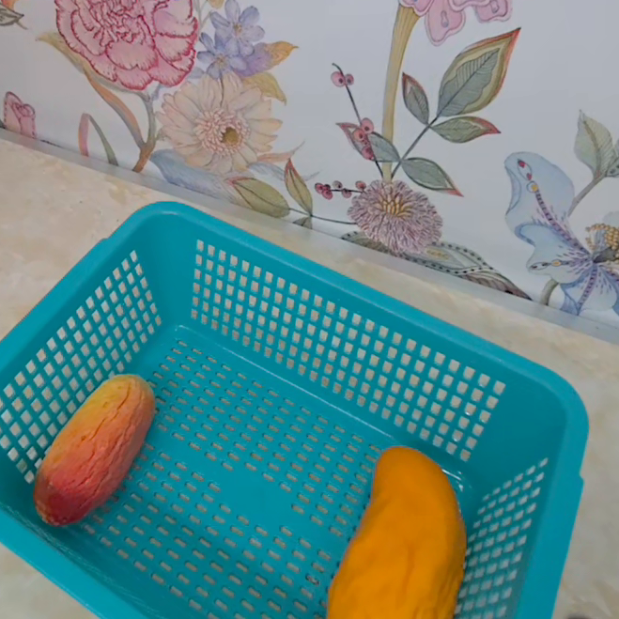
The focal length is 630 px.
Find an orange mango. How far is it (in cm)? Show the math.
Location: (91, 455)
Edge pixels: (62, 428), (127, 472)
Size in the image = √((127 - 62)² + (472 - 428)²) = 78 px
Physical size ≈ 5.3 cm
Depth = focal length · physical size / size in the image = 630 · 5.3 / 78 = 42.8 cm
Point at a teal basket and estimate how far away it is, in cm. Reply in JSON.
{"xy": [298, 372], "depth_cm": 51.9}
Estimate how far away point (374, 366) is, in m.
0.47
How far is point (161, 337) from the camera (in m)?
0.55
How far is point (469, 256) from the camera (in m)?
0.60
